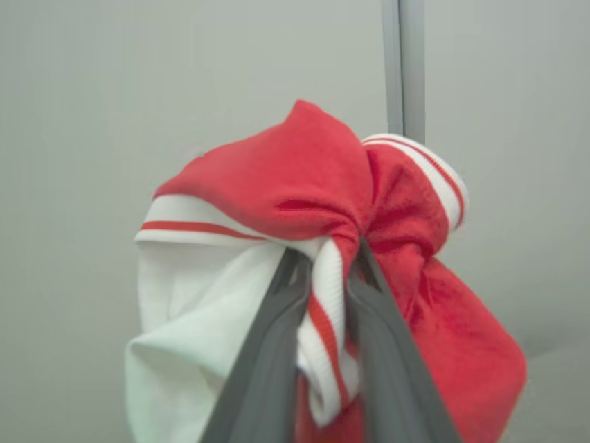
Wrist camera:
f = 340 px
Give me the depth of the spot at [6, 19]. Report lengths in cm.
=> Roughly 42.2cm.
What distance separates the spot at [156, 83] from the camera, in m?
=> The spot at [156, 83] sits about 0.482m away.
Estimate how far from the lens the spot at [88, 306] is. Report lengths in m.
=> Around 0.589m.
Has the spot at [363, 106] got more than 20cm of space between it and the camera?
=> yes
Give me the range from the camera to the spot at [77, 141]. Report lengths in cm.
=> 49.1cm.
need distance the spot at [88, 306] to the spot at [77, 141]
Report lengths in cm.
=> 27.3cm or so.
